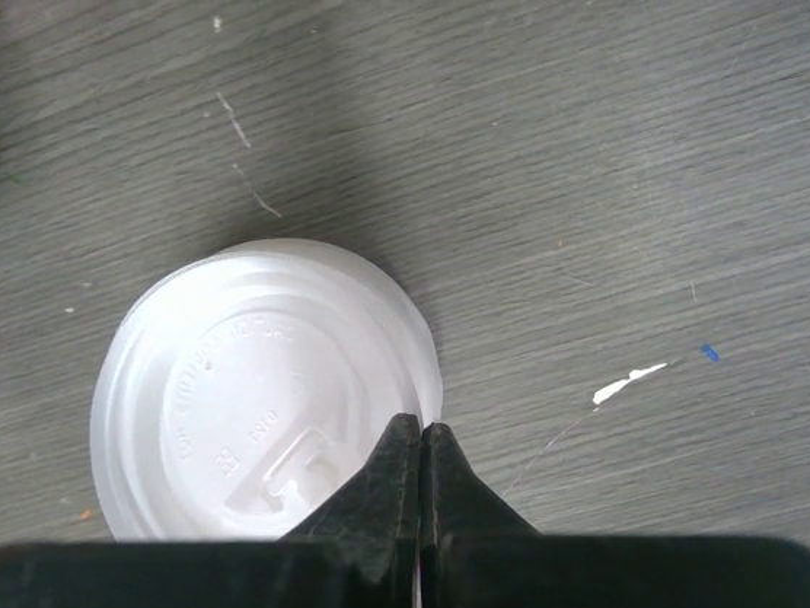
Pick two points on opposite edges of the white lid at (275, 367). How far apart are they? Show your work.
Real span ≈ 10.1 cm
Endpoints: (99, 500), (391, 280)
Span in pixels = √((391 - 99)² + (500 - 280)²) = 366 px
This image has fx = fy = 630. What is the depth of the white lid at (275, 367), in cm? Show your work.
Distance = focal length · real span / span in pixels = 630 · 10.1 / 366 = 17.4 cm
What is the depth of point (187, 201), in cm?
19.2
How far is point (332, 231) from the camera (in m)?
0.195
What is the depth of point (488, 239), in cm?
19.5
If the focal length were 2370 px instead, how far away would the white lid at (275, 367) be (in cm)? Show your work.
Distance = focal length · real span / span in pixels = 2370 · 10.1 / 366 = 65.4 cm
